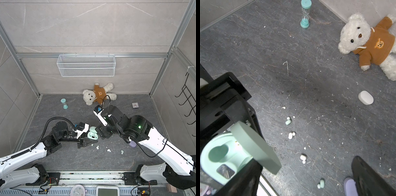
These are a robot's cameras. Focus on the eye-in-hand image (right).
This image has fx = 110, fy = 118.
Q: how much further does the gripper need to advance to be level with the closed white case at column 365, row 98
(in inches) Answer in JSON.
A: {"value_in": 13.2}
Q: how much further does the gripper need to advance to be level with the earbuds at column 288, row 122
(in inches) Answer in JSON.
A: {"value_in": 10.4}
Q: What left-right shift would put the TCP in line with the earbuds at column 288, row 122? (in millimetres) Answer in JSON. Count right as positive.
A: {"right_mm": -69}
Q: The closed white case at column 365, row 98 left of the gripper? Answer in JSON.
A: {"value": false}
